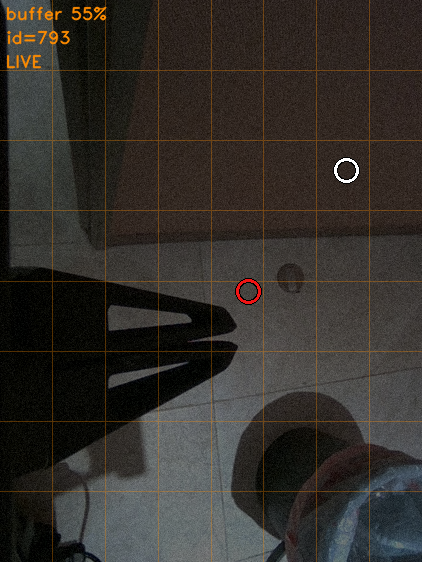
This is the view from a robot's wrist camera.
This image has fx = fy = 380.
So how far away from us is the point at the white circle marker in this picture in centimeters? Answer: Depth: 41.7 centimeters.
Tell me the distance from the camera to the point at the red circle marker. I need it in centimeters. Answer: Looks like 74.6 centimeters.
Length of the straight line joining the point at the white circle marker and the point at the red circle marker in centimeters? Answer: roughly 36.4 centimeters
